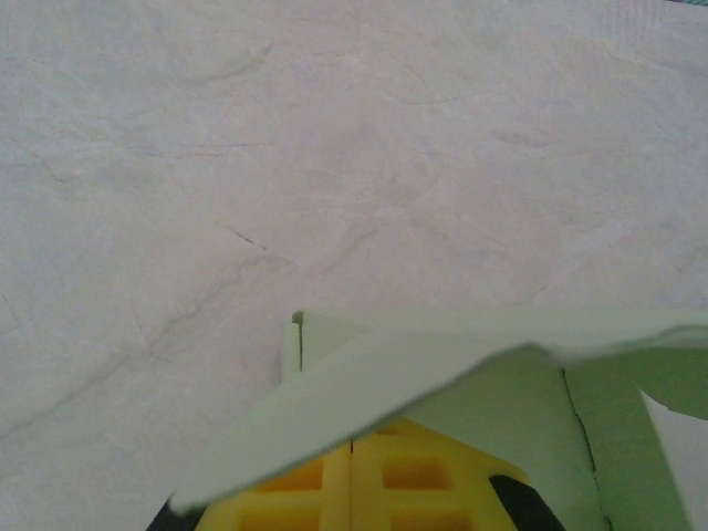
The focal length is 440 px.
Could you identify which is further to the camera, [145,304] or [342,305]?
[342,305]

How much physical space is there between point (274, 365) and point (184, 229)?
8.0cm

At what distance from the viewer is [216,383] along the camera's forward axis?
18.4cm

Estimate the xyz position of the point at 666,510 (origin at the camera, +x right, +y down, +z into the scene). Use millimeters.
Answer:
(143, 109, 193)

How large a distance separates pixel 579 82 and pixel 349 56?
186 mm

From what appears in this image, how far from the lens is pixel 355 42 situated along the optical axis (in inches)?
11.66

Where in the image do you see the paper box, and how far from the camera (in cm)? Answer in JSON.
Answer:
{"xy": [487, 382], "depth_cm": 21.8}

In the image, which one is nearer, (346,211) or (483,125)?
(346,211)

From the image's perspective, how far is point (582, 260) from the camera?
0.848 feet

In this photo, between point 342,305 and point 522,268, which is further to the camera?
point 522,268

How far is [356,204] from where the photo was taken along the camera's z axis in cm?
23.9

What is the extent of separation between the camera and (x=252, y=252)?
8.39 inches

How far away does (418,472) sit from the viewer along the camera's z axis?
7.1cm

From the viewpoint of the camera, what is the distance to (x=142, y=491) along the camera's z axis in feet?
0.531

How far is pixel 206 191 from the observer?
222mm

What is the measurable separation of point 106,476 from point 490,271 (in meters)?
0.202

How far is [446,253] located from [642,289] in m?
0.127

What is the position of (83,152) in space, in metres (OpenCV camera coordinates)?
(-0.132, -0.058, 0.216)
